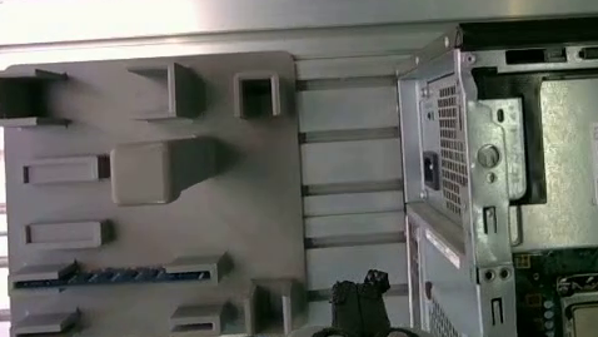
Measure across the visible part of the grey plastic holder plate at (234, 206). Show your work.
Real size ≈ 21.7 cm
Opposite edges: (7, 209), (299, 192)
Size in the image = √((299 − 7)² + (209 − 192)²) = 292 px
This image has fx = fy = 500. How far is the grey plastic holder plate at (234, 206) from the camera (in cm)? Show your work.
Distance from the camera = focal length × real size / size in the image = 500 × 21.7 / 292 = 37.2 cm
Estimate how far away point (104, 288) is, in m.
0.363
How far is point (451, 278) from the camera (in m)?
0.247
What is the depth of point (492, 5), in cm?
38.1
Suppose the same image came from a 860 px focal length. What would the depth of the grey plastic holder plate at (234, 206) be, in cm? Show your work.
Distance from the camera = focal length × real size / size in the image = 860 × 21.7 / 292 = 63.9 cm
